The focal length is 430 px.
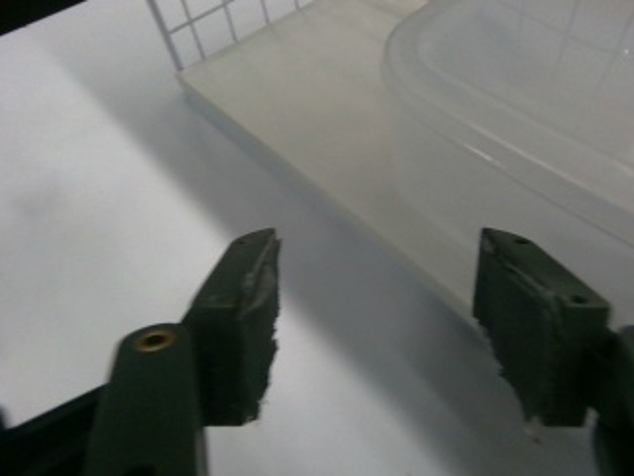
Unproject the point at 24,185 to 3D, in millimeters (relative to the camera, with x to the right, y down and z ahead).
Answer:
(-156, -28, 239)

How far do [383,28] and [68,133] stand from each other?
0.650 feet

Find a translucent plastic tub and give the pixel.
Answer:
(577, 149)

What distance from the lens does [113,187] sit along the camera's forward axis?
0.23m

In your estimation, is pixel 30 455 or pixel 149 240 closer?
pixel 30 455

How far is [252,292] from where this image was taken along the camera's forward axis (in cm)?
7.8

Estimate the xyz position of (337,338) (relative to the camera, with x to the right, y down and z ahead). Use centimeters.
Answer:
(0.8, 3.9, 16.8)

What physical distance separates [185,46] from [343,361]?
0.24 m

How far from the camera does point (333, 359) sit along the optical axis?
6.41 inches

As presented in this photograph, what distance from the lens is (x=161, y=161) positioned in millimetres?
237

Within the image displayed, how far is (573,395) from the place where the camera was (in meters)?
0.07

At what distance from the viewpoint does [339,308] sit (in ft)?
0.57

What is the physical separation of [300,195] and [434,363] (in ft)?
0.33

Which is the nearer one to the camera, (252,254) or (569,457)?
(252,254)

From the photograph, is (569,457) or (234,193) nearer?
(569,457)

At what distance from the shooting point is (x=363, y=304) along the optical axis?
17.4 centimetres

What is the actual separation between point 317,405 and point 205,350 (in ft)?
0.31

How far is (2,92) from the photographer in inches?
11.52
